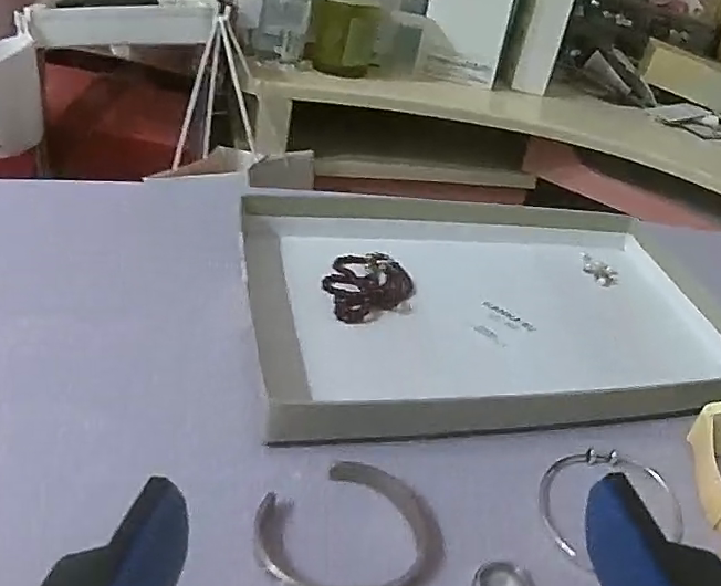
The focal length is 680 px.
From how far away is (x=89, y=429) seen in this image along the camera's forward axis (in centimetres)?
27.7

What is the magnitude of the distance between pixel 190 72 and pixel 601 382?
27.84 inches

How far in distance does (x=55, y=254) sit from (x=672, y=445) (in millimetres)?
369

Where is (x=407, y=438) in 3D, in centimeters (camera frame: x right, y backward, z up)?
(2.1, -30.3, -6.6)

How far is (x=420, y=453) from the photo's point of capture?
0.970ft

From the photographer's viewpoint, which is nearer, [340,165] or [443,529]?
[443,529]

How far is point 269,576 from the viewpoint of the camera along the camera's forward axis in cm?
23.3

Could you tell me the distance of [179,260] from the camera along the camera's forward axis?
39.8cm

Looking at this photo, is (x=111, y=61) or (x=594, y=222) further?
(x=111, y=61)

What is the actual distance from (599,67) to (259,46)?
53.7 centimetres

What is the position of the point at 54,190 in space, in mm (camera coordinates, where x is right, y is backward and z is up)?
(-221, -453, 75)

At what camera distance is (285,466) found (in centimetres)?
27.9

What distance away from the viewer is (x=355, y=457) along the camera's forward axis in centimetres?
28.8

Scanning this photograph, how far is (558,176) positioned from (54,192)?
2.113 ft

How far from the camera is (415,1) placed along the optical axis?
840 mm

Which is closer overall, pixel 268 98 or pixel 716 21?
pixel 268 98

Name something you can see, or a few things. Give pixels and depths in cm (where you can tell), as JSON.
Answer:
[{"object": "thin hoop", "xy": [558, 499]}, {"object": "cluttered desk", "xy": [503, 117], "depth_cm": 80.0}, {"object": "small ring", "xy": [503, 584]}, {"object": "silver open cuff", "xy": [348, 548], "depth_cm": 24.9}, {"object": "grey tray", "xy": [282, 416], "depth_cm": 27.6}, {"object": "dark red bead bracelet", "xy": [367, 289]}]

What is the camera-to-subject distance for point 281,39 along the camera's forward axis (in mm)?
771
